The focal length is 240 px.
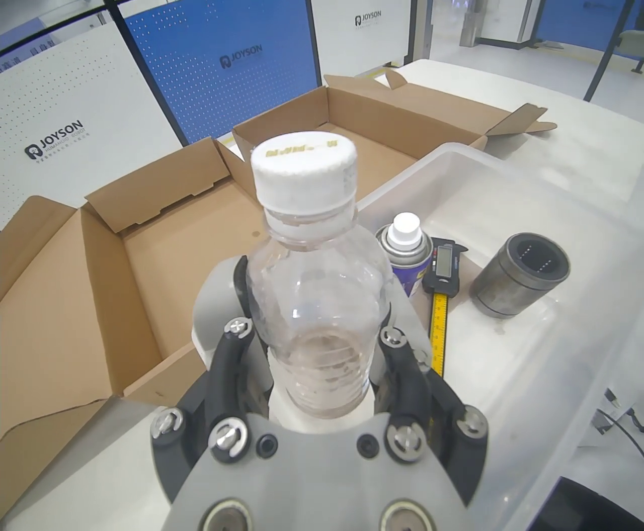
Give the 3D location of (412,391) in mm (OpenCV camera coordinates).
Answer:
(29, 35, 73)

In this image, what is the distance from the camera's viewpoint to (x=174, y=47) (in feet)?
5.174

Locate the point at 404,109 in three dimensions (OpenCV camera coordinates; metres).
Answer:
(0.135, -0.257, 0.363)

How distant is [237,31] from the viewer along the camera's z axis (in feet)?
5.699

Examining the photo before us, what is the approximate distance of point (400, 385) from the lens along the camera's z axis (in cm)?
7.5

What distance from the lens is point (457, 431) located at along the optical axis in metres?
0.068

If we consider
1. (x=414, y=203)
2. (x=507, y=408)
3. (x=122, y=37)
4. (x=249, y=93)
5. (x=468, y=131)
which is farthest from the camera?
(x=249, y=93)

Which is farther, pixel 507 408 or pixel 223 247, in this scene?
pixel 223 247

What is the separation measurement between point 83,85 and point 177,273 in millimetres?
2124

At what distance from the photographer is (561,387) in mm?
191

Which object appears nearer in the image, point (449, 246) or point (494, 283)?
point (494, 283)

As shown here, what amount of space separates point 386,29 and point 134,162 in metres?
2.872

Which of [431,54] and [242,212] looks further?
[431,54]

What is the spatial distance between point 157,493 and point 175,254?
0.266 metres

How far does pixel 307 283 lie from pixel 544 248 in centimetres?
21.9

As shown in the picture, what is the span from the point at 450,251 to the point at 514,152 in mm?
279

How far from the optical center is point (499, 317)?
9.03 inches

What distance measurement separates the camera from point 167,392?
19.7cm

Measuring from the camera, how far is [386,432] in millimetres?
61

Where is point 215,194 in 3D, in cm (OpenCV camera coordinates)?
(-17.1, -13.7, 40.1)

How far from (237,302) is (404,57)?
155.00 inches

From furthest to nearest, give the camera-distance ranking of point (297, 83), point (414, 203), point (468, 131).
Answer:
point (297, 83) → point (468, 131) → point (414, 203)

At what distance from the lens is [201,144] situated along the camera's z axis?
1.210 ft
